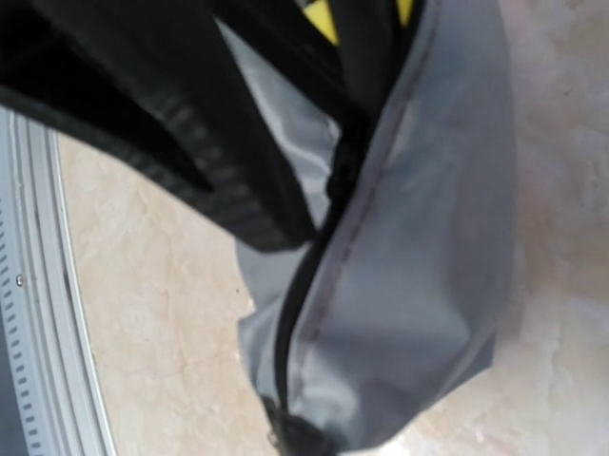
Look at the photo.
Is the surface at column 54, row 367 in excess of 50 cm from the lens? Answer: No
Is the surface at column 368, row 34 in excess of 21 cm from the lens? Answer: No
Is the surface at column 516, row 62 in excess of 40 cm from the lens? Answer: No
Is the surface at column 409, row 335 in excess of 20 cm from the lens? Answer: No
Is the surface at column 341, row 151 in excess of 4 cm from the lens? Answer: Yes
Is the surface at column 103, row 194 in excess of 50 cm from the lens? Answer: No
